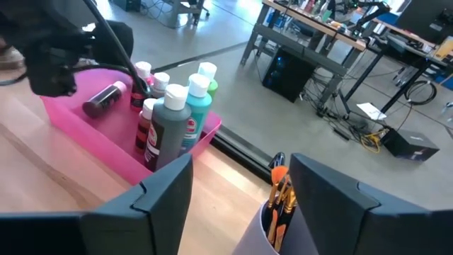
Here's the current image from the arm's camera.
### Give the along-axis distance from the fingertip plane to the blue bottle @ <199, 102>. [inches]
8.8 inches.

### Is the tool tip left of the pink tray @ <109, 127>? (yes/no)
No.

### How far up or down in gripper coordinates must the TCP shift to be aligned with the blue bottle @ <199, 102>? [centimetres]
2.9 centimetres down.

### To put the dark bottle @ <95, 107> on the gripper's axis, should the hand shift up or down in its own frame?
Down.

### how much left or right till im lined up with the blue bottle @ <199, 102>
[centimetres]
4.8 centimetres left.

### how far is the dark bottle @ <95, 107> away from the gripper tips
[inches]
15.3 inches.

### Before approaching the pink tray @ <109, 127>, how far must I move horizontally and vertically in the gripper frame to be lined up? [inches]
8.8 inches left, 3.8 inches down.

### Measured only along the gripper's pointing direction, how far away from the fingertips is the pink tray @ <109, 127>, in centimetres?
29.6 centimetres.

